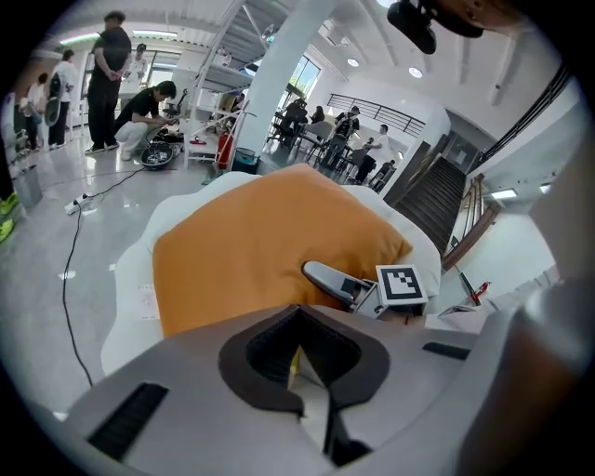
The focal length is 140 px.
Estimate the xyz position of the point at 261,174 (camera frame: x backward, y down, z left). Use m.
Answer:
(-1.175, -0.564, 0.313)

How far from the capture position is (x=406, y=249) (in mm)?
257

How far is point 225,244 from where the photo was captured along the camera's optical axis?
22.2 centimetres

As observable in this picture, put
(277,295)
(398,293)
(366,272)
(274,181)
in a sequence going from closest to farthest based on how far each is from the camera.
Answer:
(398,293) < (277,295) < (366,272) < (274,181)

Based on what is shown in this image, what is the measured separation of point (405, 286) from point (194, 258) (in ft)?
1.06

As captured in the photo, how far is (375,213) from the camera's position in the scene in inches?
10.74

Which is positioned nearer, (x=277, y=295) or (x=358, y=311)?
(x=358, y=311)

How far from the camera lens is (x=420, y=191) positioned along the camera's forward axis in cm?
234.6

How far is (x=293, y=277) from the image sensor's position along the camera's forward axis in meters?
0.20

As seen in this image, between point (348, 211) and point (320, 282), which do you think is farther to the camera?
point (348, 211)

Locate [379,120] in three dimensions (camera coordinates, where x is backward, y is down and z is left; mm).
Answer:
(-4498, -5072, -3594)

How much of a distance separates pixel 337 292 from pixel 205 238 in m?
0.24

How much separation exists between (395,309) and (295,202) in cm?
23.9

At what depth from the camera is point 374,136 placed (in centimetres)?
482.1

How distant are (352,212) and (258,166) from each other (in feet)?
3.94

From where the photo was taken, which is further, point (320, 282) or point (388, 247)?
point (388, 247)

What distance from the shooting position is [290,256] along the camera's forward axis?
21.3 centimetres

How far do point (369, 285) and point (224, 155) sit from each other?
1455 mm

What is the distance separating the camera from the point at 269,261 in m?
0.21

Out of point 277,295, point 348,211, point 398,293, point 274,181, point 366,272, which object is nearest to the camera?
point 398,293

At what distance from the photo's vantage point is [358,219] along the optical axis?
247 millimetres

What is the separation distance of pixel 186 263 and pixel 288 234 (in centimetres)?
19.0

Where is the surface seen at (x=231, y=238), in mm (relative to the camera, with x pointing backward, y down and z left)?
(-227, 2, 112)
